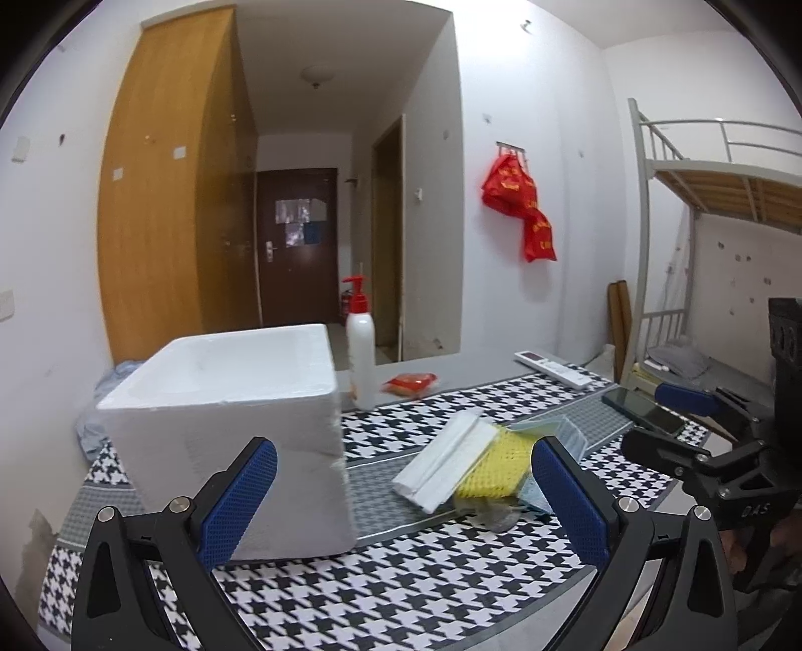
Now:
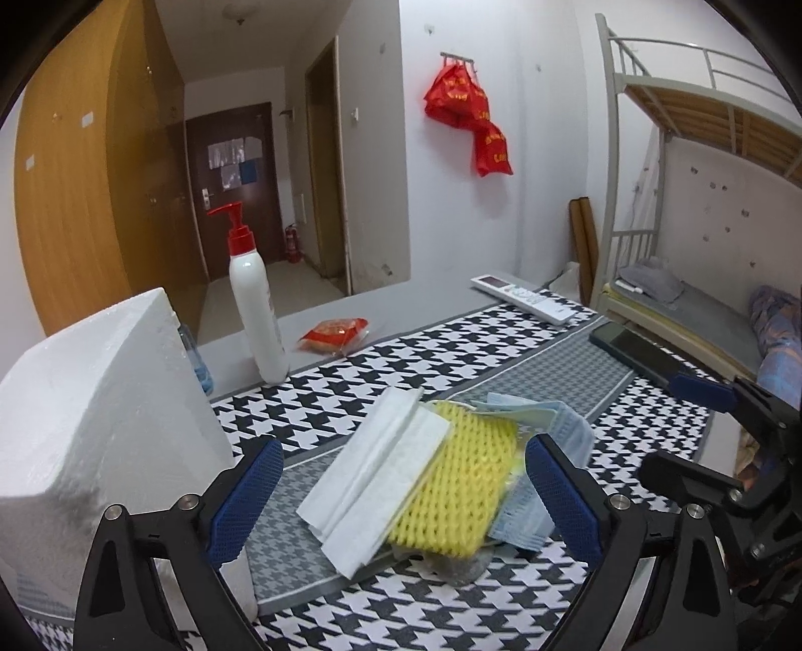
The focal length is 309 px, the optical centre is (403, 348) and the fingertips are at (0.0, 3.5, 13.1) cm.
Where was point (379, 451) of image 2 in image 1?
[455, 442]
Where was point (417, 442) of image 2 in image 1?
[478, 439]
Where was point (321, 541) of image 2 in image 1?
[411, 495]
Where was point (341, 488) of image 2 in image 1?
[428, 463]
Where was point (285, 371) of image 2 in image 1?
[375, 404]
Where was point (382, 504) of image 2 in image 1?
[456, 470]
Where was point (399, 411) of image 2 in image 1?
[468, 422]
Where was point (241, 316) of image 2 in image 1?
[351, 358]
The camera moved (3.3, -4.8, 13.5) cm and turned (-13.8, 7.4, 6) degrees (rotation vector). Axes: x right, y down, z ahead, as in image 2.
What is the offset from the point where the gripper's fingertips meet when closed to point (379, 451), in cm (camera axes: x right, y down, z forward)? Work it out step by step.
Same point in image 1: (455, 442)
Lens distortion: small
With the camera's turn undone = (455, 442) rotated by (13.8, -7.4, -6) degrees = (418, 361)
Disparity in y = 361 - 451 = -90 px
Pixels from centre = 361 - 348 = 13 px
Depth = (focal length * move down - pixels from centre * move ahead) / disparity = (309 * (-4.8) - 13 * 13.5) / (-90) = (-1483.2 - 175.5) / (-90) = -1658.7 / (-90) = 18.4 cm
Right of the camera ≈ -1.5 cm
Down from the camera ≈ 6.4 cm
Offset = (right, down, depth) - fingertips = (-1.5, 6.4, 18.4) - (0.0, 3.5, 13.1) = (-1.5, 2.9, 5.3) cm
Between the fingers? no
